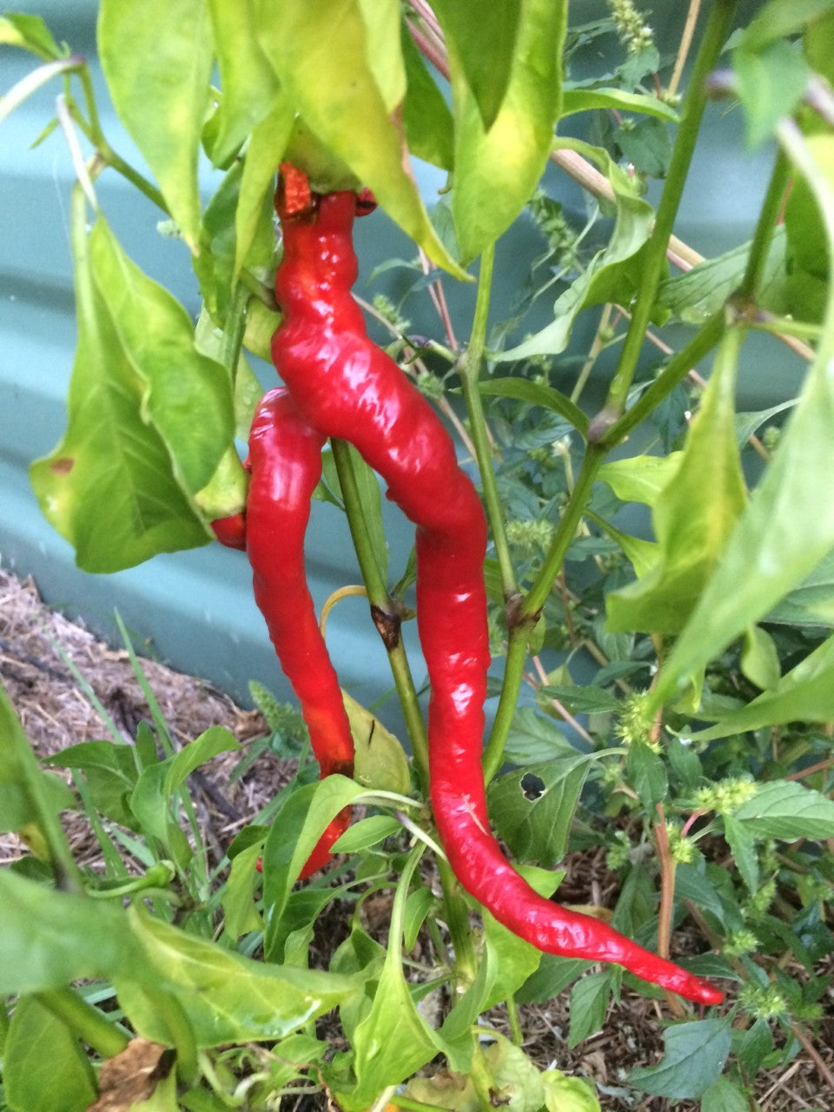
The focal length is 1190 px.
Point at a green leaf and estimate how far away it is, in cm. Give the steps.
Location: (134, 418)
Endpoints: (103, 221), (130, 565)
Span in the image = √((130 - 103)² + (565 - 221)²) = 345 px
Actual span ≈ 6.0 cm
Distance = focal length · actual span / span in the image = 1190 · 6.0 / 345 = 20.7 cm
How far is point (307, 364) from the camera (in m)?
0.233
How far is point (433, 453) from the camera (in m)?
0.244
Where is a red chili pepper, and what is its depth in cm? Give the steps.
Location: (445, 567)
Endpoints: (284, 195), (579, 956)
Span in the image = √((579 - 284)² + (956 - 195)²) = 816 px
Actual span ≈ 17.5 cm
Distance = focal length · actual span / span in the image = 1190 · 17.5 / 816 = 25.5 cm
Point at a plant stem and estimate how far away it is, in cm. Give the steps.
Location: (479, 420)
Endpoints: (485, 250), (505, 598)
Span in the image = √((505 - 485)² + (598 - 250)²) = 349 px
Actual span ≈ 8.0 cm
Distance = focal length · actual span / span in the image = 1190 · 8.0 / 349 = 27.3 cm
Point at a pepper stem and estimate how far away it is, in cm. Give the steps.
Location: (384, 610)
Endpoints: (334, 440), (427, 793)
Span in the image = √((427 - 334)² + (793 - 440)²) = 365 px
Actual span ≈ 8.8 cm
Distance = focal length · actual span / span in the image = 1190 · 8.8 / 365 = 28.7 cm
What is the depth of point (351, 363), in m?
0.234
